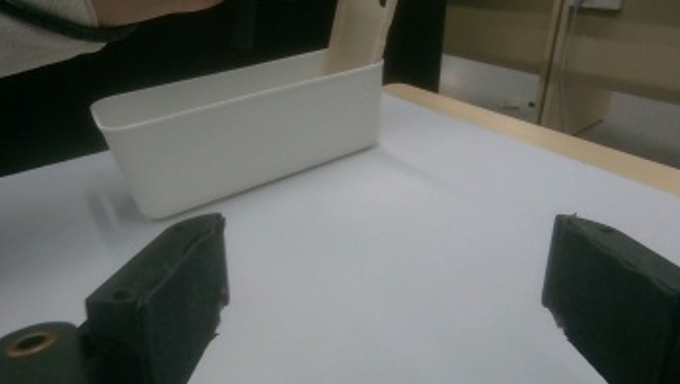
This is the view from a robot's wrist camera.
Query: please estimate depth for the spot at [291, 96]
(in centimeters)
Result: It's about 39.7 cm away.
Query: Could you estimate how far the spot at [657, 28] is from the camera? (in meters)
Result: That's 1.393 m.
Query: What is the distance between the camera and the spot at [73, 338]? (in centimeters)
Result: Maybe 6.1 cm.
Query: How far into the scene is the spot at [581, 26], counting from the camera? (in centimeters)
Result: It's 155.6 cm away.
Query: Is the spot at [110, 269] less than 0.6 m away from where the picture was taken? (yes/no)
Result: Yes.
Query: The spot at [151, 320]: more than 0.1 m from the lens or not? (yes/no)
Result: No.
